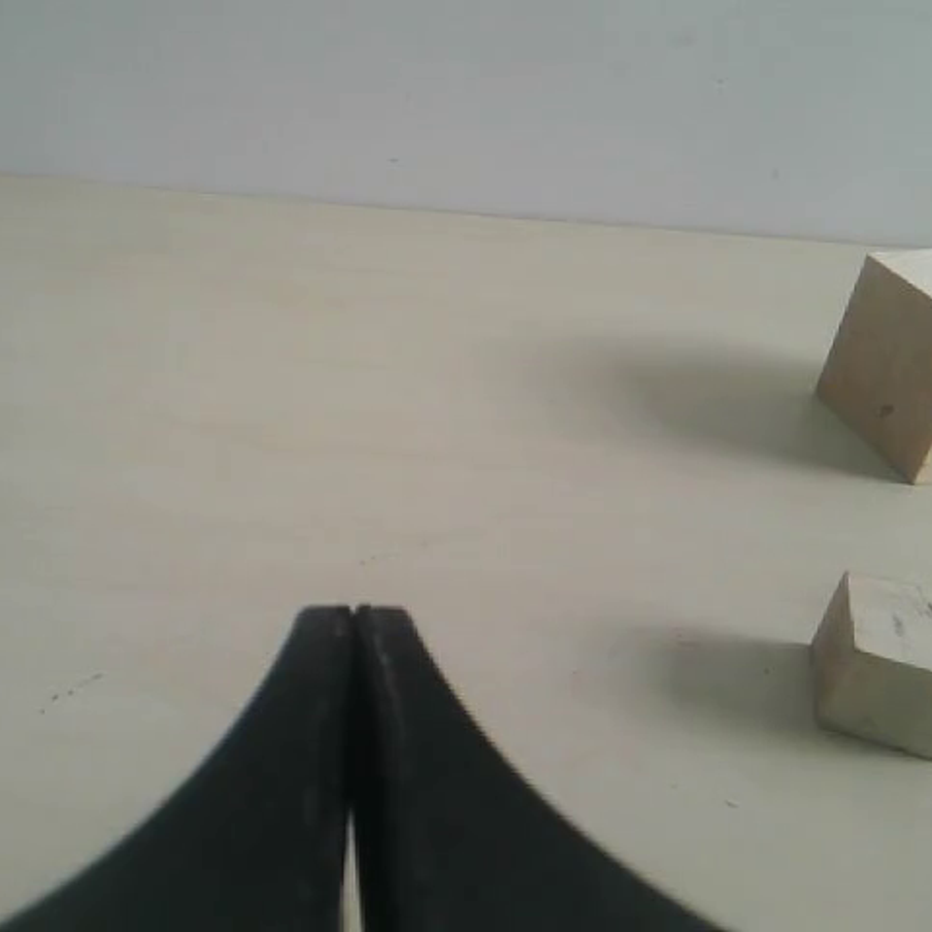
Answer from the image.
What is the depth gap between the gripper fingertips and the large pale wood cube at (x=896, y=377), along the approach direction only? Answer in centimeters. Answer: 31.9cm.
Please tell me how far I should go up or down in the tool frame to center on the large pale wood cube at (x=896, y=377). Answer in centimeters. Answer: 6.4cm down.
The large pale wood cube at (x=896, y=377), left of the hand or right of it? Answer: Right.
